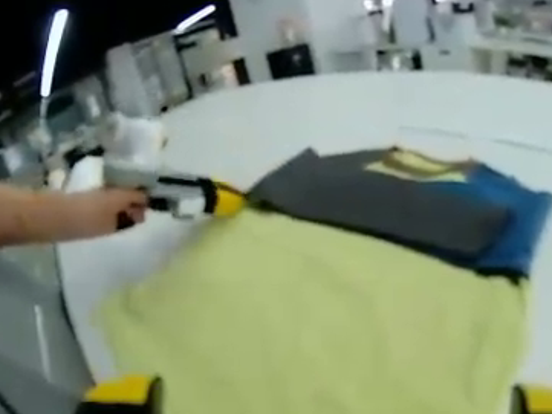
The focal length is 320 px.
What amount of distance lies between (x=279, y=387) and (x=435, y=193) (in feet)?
0.84

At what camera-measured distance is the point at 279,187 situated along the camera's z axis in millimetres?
416

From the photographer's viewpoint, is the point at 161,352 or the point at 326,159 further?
the point at 326,159

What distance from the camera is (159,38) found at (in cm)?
527.7

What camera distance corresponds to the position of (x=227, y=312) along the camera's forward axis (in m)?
0.27

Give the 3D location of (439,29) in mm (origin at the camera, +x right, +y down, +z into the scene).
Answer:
(1155, -1389, 1943)

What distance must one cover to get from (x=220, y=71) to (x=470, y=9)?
5080 millimetres

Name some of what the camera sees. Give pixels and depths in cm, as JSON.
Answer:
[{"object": "garment", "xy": [395, 203], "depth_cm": 32.6}, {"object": "template", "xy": [318, 344], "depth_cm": 21.2}]

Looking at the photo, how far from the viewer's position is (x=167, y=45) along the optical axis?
5.40m

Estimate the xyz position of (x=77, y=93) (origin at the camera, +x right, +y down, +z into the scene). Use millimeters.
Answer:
(-3573, -2039, 4674)

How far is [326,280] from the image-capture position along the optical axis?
266 mm

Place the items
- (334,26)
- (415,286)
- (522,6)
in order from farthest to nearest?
1. (522,6)
2. (334,26)
3. (415,286)

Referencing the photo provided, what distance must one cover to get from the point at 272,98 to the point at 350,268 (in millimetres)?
951

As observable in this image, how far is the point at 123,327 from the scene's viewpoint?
0.29 m

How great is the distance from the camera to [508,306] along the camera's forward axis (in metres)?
0.18

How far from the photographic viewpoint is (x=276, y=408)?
0.582ft

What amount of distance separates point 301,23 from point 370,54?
841 mm
